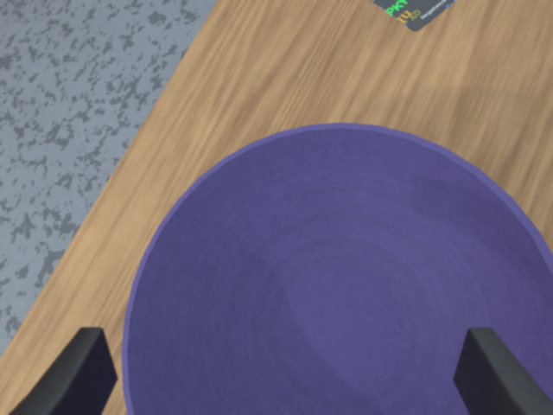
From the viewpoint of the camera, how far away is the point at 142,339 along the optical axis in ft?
0.555

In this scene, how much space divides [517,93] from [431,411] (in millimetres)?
178

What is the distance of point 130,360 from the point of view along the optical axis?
16.0 cm

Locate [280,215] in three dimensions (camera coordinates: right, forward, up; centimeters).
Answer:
(0.2, 21.0, -0.5)

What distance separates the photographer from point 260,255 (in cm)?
21.5

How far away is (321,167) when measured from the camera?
0.625 ft

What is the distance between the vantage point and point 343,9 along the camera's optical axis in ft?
0.908

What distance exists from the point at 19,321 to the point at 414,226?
0.285 metres

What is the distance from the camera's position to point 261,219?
20.9 cm

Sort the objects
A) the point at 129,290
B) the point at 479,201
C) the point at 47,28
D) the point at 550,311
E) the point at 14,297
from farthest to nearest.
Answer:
the point at 47,28 > the point at 14,297 > the point at 129,290 > the point at 479,201 > the point at 550,311

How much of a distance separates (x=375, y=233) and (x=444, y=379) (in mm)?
75

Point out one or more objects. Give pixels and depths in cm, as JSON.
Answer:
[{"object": "bowl", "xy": [333, 281], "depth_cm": 20.8}]

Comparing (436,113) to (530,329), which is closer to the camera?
(530,329)

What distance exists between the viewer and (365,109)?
0.796 feet

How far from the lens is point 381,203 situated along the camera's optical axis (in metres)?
0.192

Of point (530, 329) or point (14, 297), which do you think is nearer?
point (530, 329)

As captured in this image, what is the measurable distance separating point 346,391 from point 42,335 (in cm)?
21.5

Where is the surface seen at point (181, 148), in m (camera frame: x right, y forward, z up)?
(-0.072, 0.282, 0.045)
